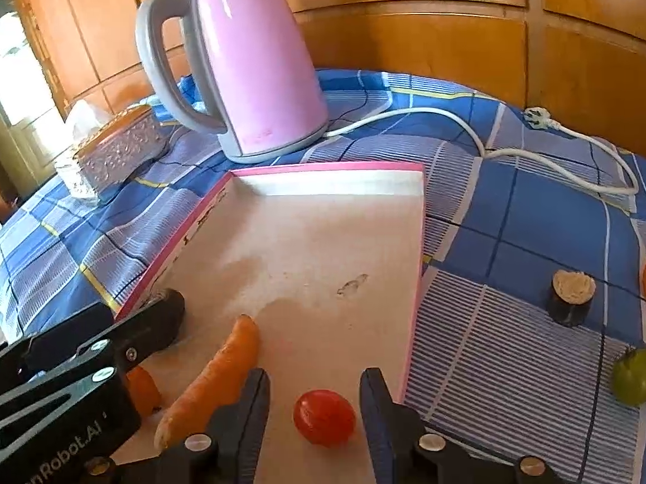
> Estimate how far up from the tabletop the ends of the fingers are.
The drop is 0.052 m.
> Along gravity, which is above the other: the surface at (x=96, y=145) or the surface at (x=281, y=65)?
It's the surface at (x=281, y=65).
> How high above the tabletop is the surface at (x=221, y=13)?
Its height is 0.185 m.
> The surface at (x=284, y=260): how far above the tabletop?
It's 0.000 m up.
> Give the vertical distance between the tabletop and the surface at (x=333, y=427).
Its height is 0.028 m.
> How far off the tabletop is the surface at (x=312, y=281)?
It's 0.000 m up.
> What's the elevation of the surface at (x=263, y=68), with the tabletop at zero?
It's 0.110 m up.
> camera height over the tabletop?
The camera is at 0.170 m.
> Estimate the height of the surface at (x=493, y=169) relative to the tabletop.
Its height is 0.020 m.
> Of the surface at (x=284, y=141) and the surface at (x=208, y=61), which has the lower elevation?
It's the surface at (x=284, y=141).
